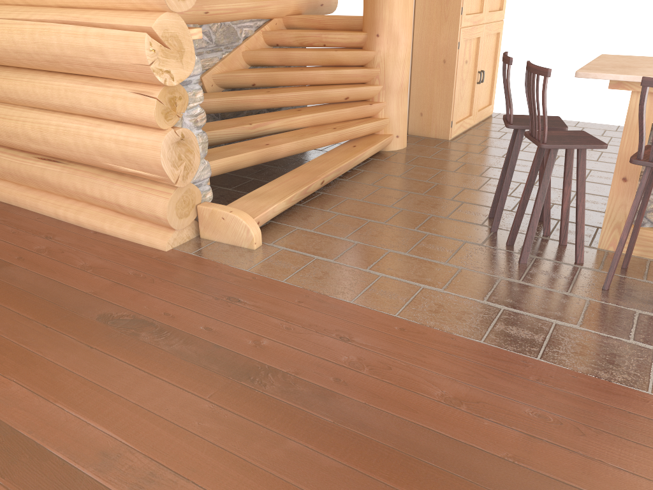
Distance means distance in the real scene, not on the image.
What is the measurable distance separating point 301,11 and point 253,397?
5502 millimetres

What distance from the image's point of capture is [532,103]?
368 centimetres

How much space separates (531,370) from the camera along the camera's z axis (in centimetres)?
287

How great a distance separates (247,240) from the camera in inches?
164

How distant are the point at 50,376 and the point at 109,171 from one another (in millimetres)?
2062

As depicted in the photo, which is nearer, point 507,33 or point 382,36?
point 382,36

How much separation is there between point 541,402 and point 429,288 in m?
1.15

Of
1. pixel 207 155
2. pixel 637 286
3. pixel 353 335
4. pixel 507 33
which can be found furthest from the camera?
pixel 507 33

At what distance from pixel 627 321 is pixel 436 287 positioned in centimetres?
112

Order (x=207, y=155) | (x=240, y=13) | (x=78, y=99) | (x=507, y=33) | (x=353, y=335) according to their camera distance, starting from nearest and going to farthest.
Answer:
(x=353, y=335) < (x=78, y=99) < (x=207, y=155) < (x=240, y=13) < (x=507, y=33)

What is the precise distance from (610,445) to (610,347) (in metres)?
0.79

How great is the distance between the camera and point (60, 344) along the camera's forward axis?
309 cm

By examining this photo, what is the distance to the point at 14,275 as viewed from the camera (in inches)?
150

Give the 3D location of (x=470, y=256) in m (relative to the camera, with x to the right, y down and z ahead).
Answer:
(1.04, 0.08, 4.08)

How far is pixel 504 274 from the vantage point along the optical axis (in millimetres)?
3815

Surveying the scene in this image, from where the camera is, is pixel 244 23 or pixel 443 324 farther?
pixel 244 23

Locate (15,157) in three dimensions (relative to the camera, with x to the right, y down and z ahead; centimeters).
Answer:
(-273, -76, 497)

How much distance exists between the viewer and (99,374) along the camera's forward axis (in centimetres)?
285

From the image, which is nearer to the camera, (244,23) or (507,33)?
(244,23)

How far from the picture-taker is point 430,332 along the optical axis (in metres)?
3.18

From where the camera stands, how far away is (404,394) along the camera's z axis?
2704mm

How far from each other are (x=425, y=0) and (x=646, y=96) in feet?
13.6

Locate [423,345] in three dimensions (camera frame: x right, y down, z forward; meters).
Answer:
(0.52, 0.55, 3.07)
